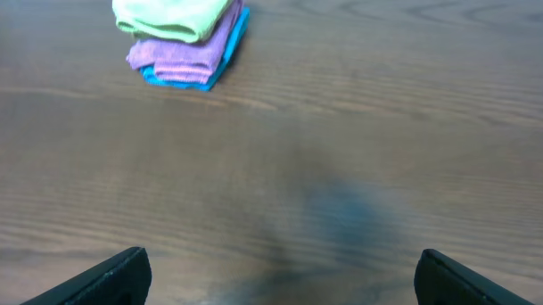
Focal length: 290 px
The TCP must translate sideways to align with the cloth at [180, 20], by 0.108 m to the left.
From the lens, the cloth at [180, 20] is about 0.312 m away.
